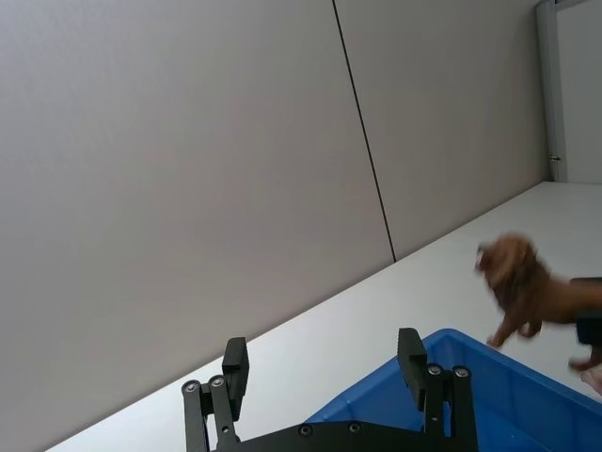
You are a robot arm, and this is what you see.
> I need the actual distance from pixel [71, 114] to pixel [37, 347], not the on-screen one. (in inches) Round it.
11in.
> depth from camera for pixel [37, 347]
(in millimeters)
422mm.
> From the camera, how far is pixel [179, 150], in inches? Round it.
18in.
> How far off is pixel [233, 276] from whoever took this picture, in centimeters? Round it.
52cm.
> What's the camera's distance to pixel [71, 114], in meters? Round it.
0.41m.
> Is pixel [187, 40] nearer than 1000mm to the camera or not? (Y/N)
Y.
